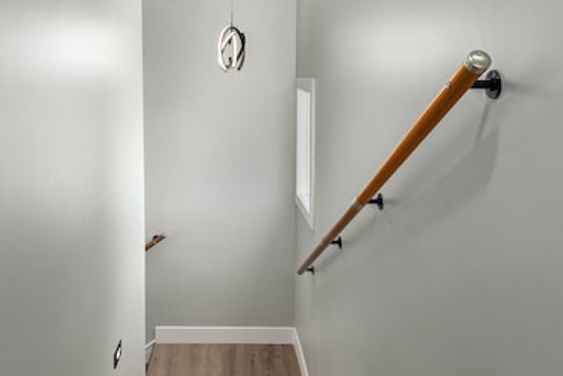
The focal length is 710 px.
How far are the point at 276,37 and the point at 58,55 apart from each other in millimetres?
3609

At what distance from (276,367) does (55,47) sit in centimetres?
394

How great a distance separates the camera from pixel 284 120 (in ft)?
18.3

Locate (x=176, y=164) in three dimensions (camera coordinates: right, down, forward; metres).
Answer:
(-0.83, -0.19, 5.60)

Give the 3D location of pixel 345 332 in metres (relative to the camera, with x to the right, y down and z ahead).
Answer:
(0.29, 0.66, 3.29)

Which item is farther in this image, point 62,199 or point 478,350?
point 62,199

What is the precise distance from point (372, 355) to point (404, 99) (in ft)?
3.38

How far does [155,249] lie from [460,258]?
429 centimetres

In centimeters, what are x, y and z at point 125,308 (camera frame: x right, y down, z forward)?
(-73, 56, 330)

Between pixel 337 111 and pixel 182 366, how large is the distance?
2.82m

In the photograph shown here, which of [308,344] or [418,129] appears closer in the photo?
[418,129]

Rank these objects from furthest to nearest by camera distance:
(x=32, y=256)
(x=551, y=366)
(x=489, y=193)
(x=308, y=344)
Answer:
1. (x=308, y=344)
2. (x=32, y=256)
3. (x=489, y=193)
4. (x=551, y=366)

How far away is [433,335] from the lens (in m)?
1.91

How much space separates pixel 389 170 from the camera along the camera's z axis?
1.92 m

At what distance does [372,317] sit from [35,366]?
127 centimetres

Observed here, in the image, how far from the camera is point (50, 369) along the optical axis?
2.01 meters

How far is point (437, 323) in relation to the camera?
6.14 ft

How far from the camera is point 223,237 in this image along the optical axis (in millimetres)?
5721

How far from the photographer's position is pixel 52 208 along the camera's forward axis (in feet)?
6.47

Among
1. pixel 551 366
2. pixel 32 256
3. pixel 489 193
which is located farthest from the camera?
pixel 32 256

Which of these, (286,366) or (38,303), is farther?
(286,366)

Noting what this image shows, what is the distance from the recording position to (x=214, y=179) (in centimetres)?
563

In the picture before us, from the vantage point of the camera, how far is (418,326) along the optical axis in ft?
6.74
